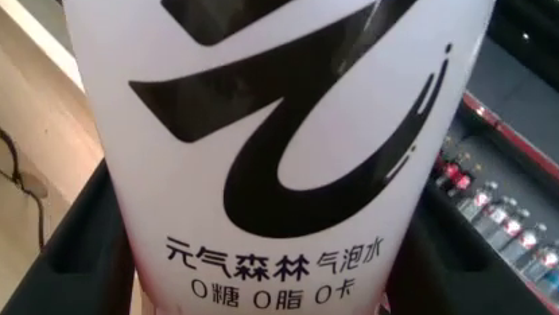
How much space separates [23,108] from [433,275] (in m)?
0.596

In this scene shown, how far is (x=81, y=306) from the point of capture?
68 millimetres

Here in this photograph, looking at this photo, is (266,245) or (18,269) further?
(18,269)

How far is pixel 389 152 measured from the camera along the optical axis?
0.226 ft

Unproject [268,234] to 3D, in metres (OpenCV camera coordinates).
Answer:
(-0.002, 0.012, 0.071)

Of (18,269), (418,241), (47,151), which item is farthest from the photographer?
(47,151)

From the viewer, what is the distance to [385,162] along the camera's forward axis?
70 mm

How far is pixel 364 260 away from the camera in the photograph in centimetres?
8.2

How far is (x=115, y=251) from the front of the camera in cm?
8.1

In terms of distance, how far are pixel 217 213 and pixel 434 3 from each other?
4.2 centimetres

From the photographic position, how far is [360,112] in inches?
2.47

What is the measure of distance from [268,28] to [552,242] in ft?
6.223

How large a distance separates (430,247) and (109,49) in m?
0.067

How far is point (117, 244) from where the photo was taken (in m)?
0.083

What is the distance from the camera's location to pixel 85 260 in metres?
0.080

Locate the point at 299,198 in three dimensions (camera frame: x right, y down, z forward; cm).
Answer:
(0.3, 0.6, 6.8)

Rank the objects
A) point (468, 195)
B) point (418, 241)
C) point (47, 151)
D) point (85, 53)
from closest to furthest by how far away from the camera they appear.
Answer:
point (85, 53), point (418, 241), point (47, 151), point (468, 195)

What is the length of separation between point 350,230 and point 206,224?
24 mm

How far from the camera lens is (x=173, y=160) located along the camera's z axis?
0.213 feet

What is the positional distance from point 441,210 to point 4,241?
434 millimetres

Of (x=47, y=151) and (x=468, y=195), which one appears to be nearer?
(x=47, y=151)

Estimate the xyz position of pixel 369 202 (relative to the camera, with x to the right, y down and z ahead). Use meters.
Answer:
(0.014, 0.007, 0.073)
